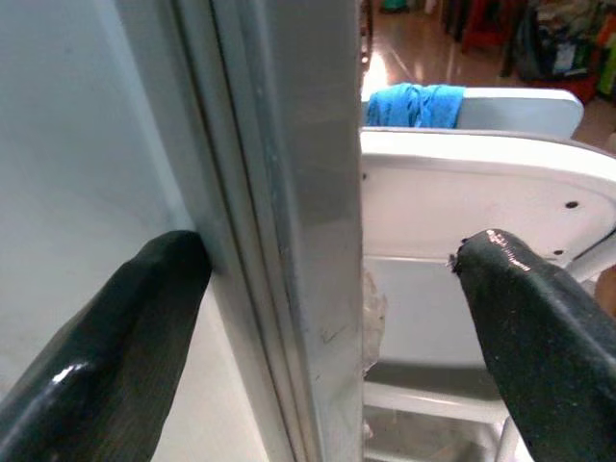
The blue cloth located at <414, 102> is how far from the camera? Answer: Approximately 21.5 inches
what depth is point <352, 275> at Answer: Approximately 4.1 inches
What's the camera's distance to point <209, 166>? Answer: Approximately 2.9 inches
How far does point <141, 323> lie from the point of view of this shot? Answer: Approximately 2.5 inches
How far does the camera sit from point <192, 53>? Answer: Approximately 2.5 inches
